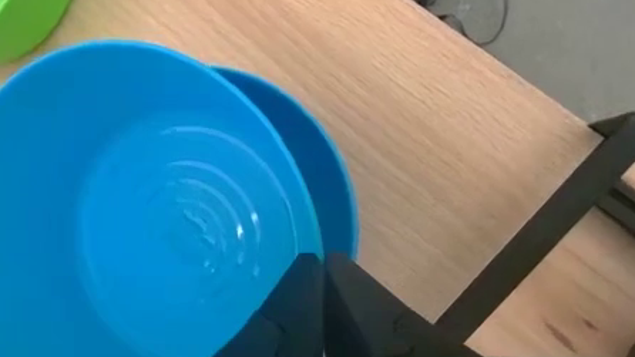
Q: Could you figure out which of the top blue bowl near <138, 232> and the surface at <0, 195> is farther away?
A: The top blue bowl near <138, 232> is more distant.
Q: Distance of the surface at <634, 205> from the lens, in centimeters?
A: Estimated at 32.0 centimeters.
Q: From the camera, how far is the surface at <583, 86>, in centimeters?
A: It's 110.9 centimeters away.
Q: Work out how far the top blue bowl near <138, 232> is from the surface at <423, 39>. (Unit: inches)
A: Estimated: 5.7 inches.
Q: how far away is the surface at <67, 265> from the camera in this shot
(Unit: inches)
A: 6.2 inches from the camera.
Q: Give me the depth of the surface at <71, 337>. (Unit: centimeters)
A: Looks like 14.9 centimeters.
